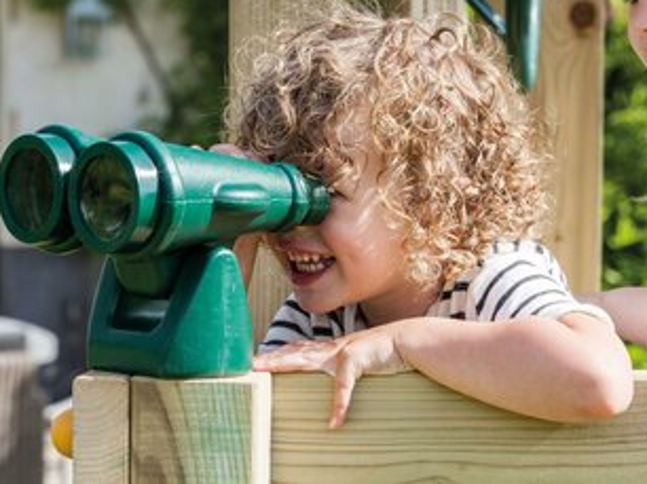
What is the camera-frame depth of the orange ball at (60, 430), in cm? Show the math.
Edge pixels: (66, 408), (66, 458)
True size parallel to the image plane ≈ 3.6 cm
Apparent size = 458 - 408 = 50 px
Focal length ≈ 2410 px
Distance = focal length · true size / apparent size = 2410 · 3.6 / 50 = 173.5 cm
